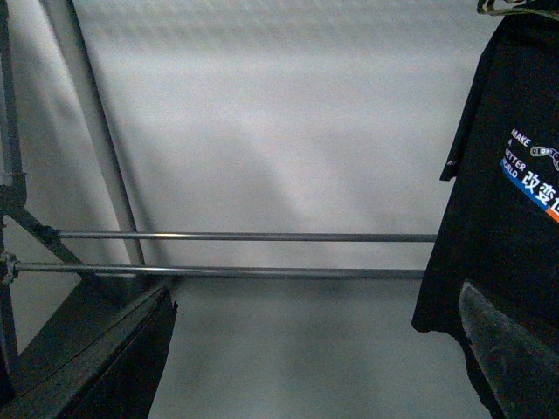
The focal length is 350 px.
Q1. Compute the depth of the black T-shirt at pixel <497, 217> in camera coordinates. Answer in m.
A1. 0.659

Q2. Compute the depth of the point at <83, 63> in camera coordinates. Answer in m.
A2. 1.224

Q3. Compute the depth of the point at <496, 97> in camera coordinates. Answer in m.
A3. 0.610

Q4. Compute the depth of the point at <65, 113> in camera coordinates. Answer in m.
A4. 1.251

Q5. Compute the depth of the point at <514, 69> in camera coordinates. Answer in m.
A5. 0.575

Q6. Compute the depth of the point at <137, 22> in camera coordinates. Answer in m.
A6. 1.156

